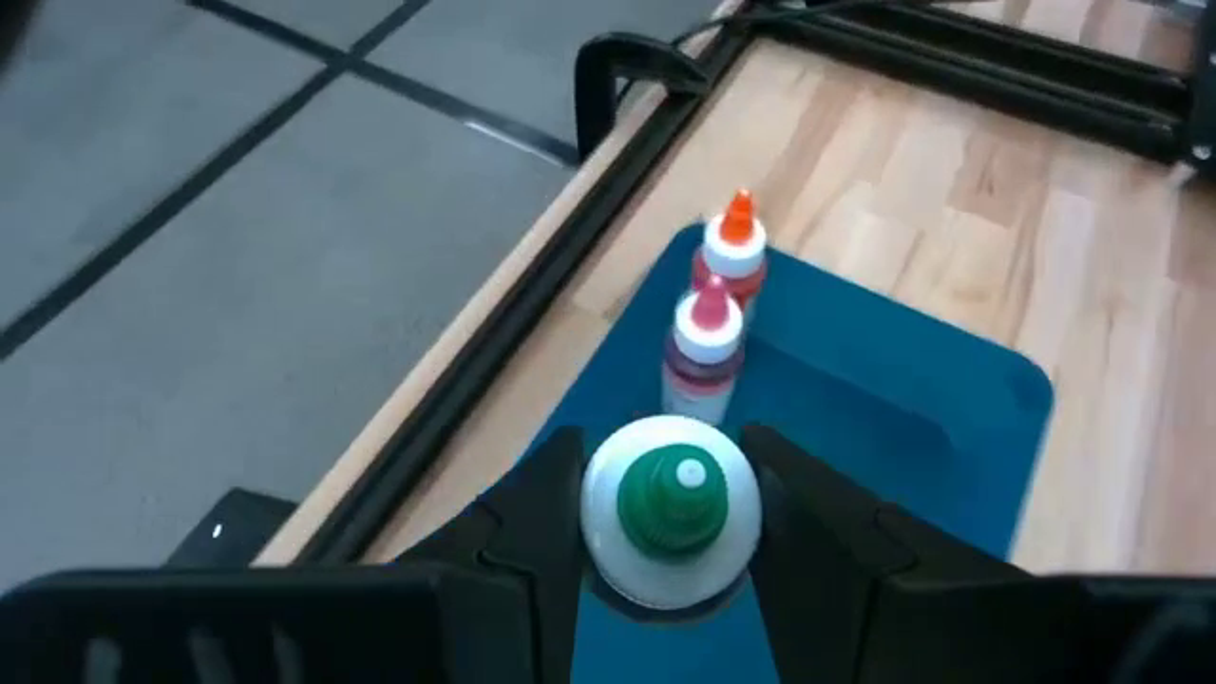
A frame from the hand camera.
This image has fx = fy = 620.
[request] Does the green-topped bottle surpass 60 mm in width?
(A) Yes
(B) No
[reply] B
